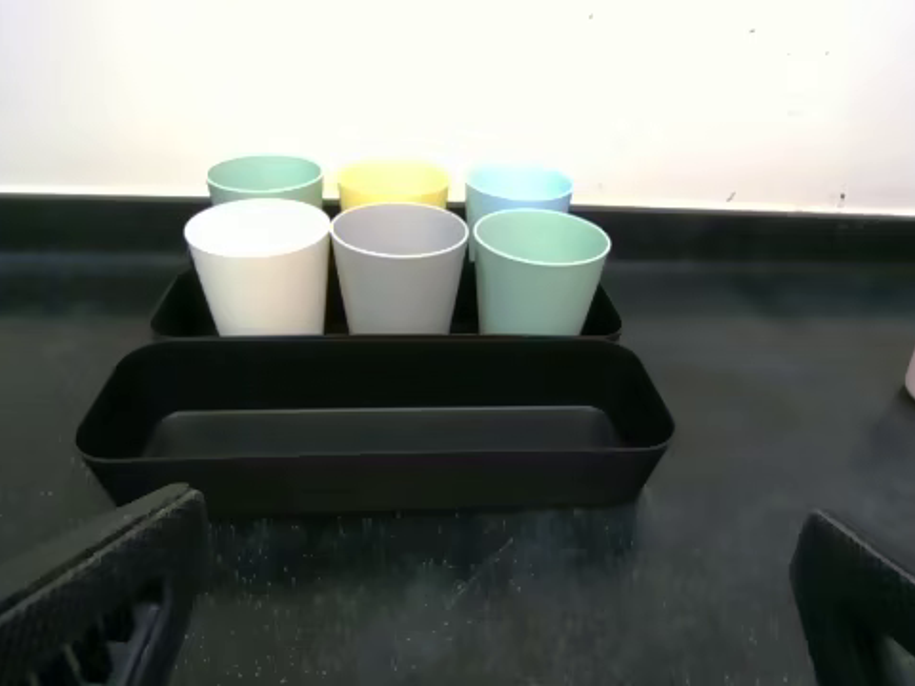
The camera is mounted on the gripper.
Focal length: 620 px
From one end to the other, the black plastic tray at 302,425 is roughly 257 mm.
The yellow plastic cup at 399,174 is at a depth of 428 mm.
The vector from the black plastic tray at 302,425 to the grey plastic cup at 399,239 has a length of 132 mm.
